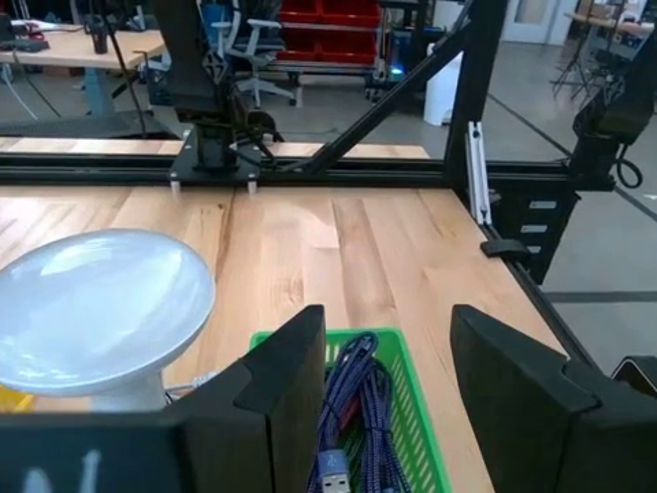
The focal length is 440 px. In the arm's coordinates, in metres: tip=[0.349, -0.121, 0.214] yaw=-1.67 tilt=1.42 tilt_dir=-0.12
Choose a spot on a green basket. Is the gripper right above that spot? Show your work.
Green basket: at (419, 453)
Spot straight below the gripper: below the picture
Error right in the picture ≈ 0.048 m
Error up in the picture ≈ 0.092 m
Picture right, in the arm's axes = (cos(yaw), sin(yaw)) = (cos(-1.67), sin(-1.67)) = (-0.099, -0.995)
Picture up, in the arm's axes = (-sin(yaw), cos(yaw)) = (0.995, -0.099)
Move = error right × picture right + error up × picture up = 0.048 × (-0.099, -0.995) + 0.092 × (0.995, -0.099) = (0.087, -0.057) m
Target = tip + move = (0.349, -0.121) + (0.087, -0.057) = (0.436, -0.178) m
Distance to move = √(0.087² + (-0.057)²) = 0.104 m
Lined up (within 0.02 m)? 0.104 ≥ 0.02, so no
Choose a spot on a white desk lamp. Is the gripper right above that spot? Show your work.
White desk lamp: at (91, 312)
Spot straight below the gripper: below the picture
Error right in the picture ≈ -0.113 m
Error up in the picture ≈ 0.059 m
Picture right, in the arm's axes = (cos(yaw), sin(yaw)) = (cos(-1.67), sin(-1.67)) = (-0.099, -0.995)
Picture up, in the arm's axes = (-sin(yaw), cos(yaw)) = (0.995, -0.099)
Move = error right × picture right + error up × picture up = -0.113 × (-0.099, -0.995) + 0.059 × (0.995, -0.099) = (0.070, 0.107) m
Target = tip + move = (0.349, -0.121) + (0.070, 0.107) = (0.419, -0.014) m
Distance to move = √(0.070² + 0.107²) = 0.128 m
Lined up (within 0.02 m)? 0.128 ≥ 0.02, so no
